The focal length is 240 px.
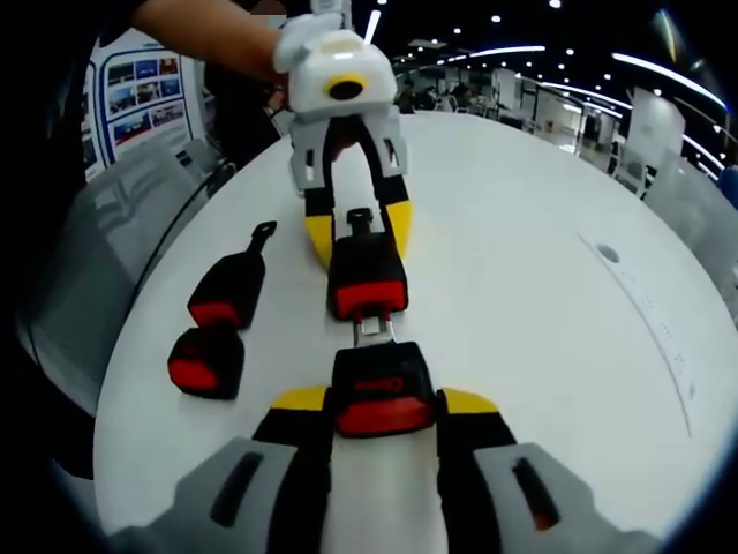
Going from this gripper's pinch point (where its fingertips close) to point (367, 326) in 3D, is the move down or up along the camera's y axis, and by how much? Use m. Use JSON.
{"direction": "up", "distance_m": 0.035}

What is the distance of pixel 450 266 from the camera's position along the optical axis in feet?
0.664

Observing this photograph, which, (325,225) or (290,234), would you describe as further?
(290,234)

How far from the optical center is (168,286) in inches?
8.09

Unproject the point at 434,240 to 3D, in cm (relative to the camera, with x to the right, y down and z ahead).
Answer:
(5.5, -4.2, 23.0)

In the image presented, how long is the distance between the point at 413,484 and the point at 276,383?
10.0 cm

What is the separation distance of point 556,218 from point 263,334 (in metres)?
0.371

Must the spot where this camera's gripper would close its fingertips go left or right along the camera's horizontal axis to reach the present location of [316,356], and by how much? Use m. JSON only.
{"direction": "left", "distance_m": 0.043}

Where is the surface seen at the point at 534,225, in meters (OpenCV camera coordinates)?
(0.194, -0.072, 0.250)

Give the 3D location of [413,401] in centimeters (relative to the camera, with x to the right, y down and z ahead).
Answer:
(1.6, 5.3, 10.0)

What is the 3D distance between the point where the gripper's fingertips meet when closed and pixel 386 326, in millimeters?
45

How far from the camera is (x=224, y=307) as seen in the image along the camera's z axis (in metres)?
0.145

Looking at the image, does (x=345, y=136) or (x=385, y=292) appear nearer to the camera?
(x=385, y=292)

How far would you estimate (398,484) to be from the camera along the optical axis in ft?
0.302

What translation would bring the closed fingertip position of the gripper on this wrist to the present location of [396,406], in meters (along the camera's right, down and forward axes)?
(0.005, -0.007, -0.026)

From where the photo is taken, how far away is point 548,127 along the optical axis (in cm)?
362.4

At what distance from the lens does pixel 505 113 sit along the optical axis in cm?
393.5

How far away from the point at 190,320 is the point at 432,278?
0.217m

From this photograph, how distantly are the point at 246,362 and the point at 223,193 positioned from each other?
0.404 meters

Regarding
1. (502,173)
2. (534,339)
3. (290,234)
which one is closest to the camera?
(534,339)

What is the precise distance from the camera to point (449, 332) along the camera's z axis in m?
0.156

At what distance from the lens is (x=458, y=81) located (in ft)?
12.743

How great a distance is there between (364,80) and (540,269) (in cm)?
21.6

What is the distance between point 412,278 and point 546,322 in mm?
115

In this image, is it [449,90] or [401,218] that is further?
[449,90]

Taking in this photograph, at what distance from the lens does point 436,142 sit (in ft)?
1.778

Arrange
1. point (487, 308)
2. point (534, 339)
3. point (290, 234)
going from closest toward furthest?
1. point (534, 339)
2. point (487, 308)
3. point (290, 234)
